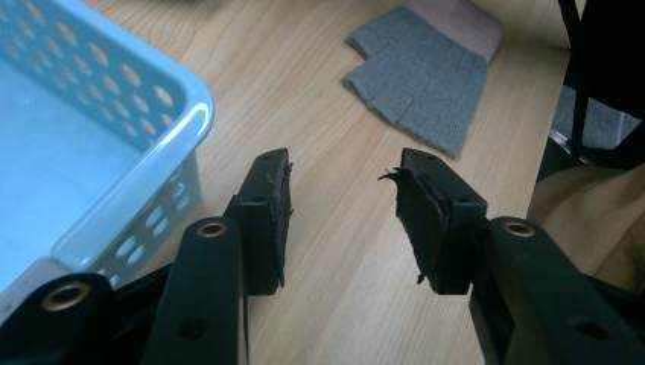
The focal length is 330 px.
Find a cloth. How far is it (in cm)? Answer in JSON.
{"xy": [417, 82], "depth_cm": 24.4}
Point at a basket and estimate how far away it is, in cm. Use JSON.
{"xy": [108, 111], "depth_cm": 16.0}
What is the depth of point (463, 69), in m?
0.26
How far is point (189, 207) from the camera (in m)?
0.17
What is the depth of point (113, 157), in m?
0.18
